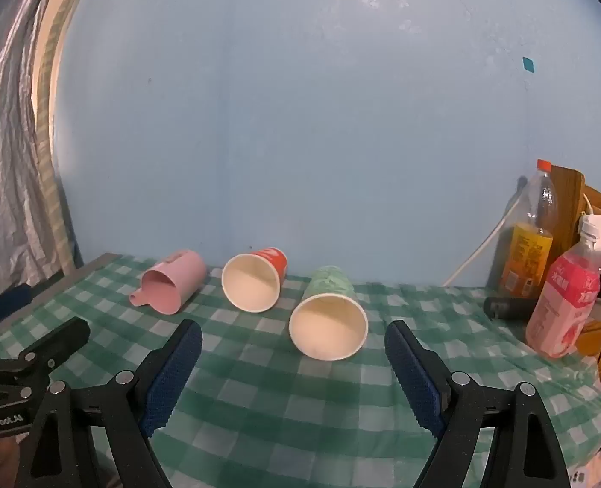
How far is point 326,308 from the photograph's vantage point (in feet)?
1.106

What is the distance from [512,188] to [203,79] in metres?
0.595

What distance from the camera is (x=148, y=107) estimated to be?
1.342 feet

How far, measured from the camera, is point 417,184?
399 mm

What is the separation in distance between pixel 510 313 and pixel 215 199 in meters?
0.553

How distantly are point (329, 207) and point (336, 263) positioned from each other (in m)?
0.102

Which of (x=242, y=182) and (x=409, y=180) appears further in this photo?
(x=242, y=182)

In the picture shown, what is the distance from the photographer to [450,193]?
1.292ft

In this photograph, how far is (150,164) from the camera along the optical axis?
1.476 ft

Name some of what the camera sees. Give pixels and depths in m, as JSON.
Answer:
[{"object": "checked tablecloth", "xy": [305, 426], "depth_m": 0.198}, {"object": "green paper cup", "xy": [328, 314], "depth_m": 0.338}]

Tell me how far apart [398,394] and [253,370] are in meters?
0.160

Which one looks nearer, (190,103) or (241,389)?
(241,389)

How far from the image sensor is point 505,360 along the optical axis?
248mm

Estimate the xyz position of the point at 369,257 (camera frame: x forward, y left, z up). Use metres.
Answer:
(0.454, -0.121, -0.023)

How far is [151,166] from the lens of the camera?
45.1 centimetres

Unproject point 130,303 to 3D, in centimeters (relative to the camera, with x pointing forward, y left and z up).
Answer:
(35.7, 27.6, -9.4)

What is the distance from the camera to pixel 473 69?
305 mm

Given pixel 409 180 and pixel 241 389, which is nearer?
pixel 241 389
